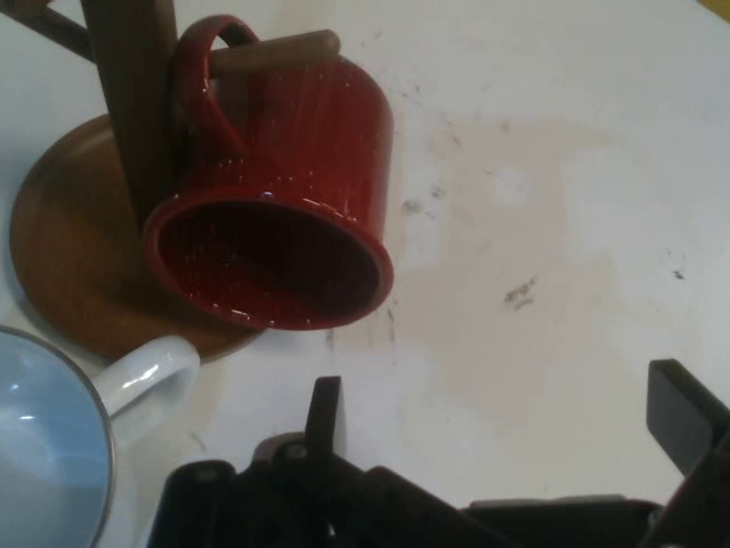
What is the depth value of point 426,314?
approx. 37.3 cm
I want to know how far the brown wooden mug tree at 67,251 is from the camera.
approx. 34.3 cm
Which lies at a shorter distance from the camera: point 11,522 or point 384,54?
point 11,522
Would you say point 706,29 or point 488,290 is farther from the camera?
point 706,29
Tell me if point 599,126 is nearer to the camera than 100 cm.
yes
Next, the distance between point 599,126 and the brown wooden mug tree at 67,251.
approx. 33.2 cm
